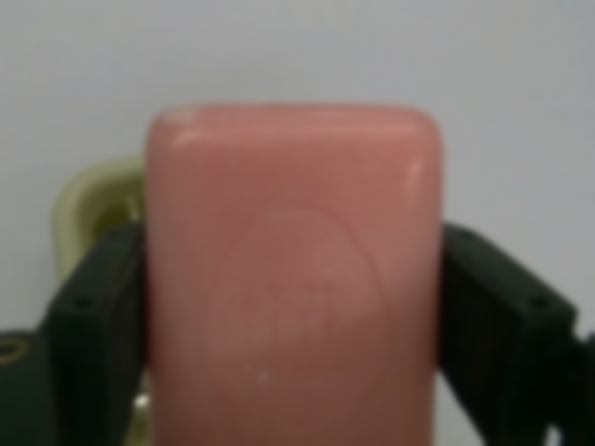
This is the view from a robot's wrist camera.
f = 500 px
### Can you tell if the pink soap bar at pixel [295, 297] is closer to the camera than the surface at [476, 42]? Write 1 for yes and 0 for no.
1

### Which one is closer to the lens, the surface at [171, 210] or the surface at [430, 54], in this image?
It's the surface at [171, 210].

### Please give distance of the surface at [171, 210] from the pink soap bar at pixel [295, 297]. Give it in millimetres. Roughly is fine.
It comes to 24 mm.

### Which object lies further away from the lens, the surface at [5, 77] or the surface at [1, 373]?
The surface at [5, 77] is more distant.

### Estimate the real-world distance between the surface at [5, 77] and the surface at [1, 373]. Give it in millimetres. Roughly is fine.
Somewhere around 191 mm.

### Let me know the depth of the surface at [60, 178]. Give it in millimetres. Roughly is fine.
Maybe 186 mm.

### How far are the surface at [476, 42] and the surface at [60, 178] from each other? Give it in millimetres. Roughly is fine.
I'd say 201 mm.

